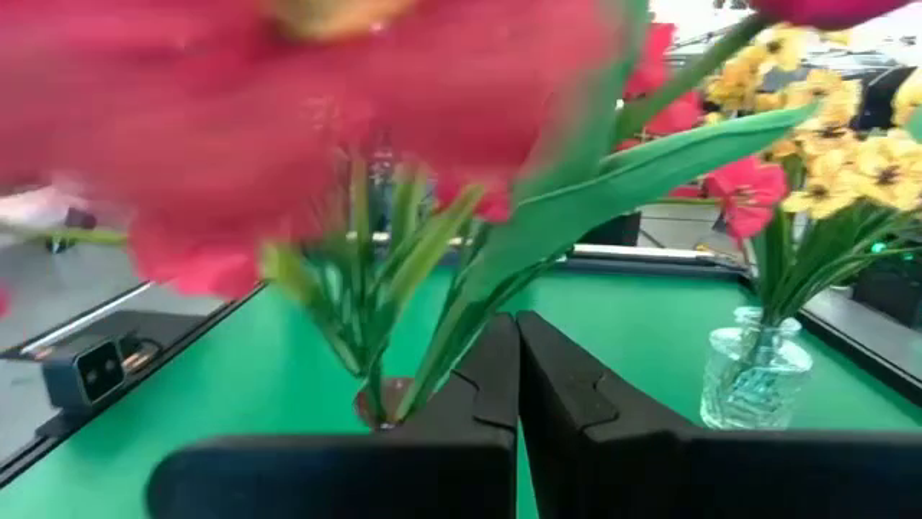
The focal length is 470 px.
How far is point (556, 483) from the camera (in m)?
0.073
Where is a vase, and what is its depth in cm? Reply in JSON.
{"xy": [757, 369], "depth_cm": 35.4}
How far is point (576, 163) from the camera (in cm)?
10.4
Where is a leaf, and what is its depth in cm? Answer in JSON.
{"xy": [644, 170], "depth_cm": 10.0}
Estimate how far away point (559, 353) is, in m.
0.082
